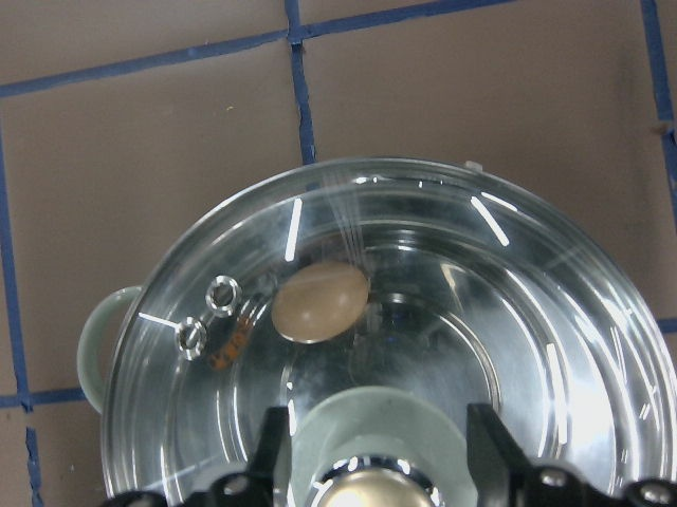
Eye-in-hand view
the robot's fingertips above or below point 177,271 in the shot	below
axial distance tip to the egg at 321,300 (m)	0.116
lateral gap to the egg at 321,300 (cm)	left: 2.3
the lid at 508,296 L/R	right
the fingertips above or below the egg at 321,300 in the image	below
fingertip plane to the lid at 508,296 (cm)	10.1
